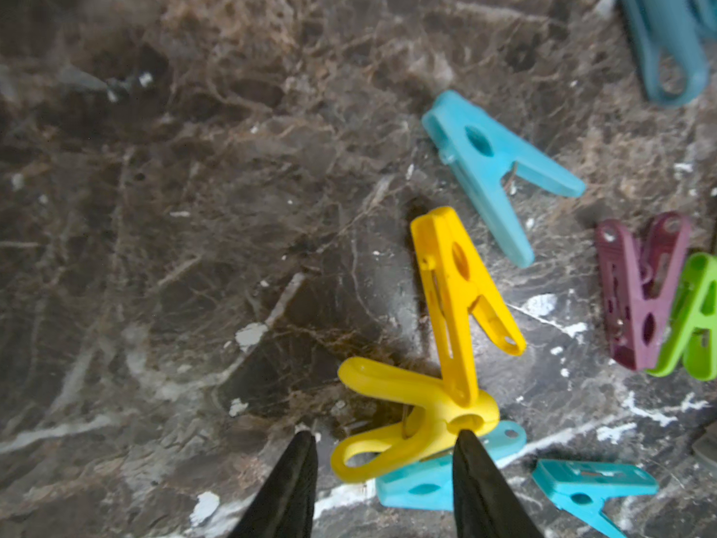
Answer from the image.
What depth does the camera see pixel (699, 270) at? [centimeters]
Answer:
11.6 cm.
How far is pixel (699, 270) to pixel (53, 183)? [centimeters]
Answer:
21.3 cm.
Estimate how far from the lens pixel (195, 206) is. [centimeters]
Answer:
9.5 cm.
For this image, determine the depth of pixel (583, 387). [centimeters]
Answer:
12.6 cm.
